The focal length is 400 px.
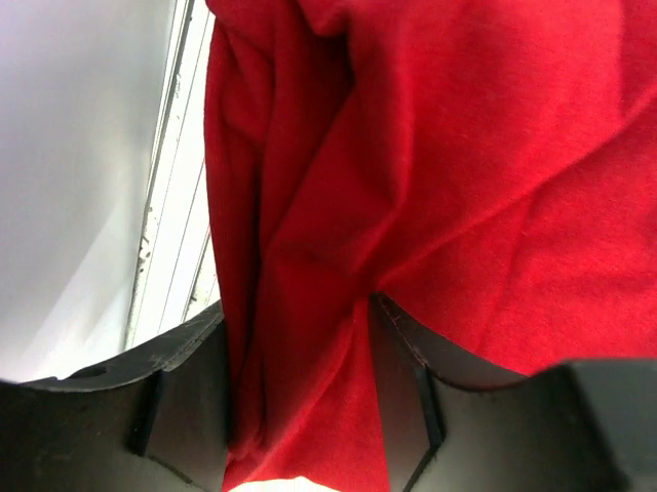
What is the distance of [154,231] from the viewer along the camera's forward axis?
0.611ft

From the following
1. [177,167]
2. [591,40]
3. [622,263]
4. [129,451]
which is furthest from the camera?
[177,167]

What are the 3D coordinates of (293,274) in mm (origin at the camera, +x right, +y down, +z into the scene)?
(-10, 7, 127)

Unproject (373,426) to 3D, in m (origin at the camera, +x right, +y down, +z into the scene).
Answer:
(0.019, 0.068, 0.155)

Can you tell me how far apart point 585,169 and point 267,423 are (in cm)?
13.5

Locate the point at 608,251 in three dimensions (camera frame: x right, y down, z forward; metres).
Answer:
(0.097, 0.000, 0.136)

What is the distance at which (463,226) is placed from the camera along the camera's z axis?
0.407ft

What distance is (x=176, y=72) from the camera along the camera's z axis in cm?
15.5

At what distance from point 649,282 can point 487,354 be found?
0.200 ft

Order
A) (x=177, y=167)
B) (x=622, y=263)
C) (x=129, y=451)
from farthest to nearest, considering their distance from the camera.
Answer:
1. (x=177, y=167)
2. (x=622, y=263)
3. (x=129, y=451)

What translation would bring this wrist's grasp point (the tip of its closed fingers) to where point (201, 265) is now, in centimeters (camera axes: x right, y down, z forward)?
(-5.3, -1.1, 4.0)

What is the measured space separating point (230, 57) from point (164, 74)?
0.051m

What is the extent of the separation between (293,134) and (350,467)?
130 millimetres

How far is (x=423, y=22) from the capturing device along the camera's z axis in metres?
0.108

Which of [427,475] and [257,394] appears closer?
[427,475]

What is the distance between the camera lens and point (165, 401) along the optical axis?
0.072 metres

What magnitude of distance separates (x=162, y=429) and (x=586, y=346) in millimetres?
145

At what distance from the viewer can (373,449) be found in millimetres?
159

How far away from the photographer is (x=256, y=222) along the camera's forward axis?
5.16 inches

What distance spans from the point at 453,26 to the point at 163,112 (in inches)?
4.49

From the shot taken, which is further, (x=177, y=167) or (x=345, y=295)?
(x=177, y=167)

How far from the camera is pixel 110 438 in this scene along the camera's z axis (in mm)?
56

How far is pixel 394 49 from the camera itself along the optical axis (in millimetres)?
106

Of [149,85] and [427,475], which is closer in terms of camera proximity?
[427,475]

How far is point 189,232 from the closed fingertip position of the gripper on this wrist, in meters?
0.071

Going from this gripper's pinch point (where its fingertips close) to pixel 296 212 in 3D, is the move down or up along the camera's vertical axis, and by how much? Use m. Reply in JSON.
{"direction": "up", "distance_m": 0.029}

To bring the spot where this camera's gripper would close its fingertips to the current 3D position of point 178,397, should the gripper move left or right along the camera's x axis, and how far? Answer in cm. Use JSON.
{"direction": "left", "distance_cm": 2.3}
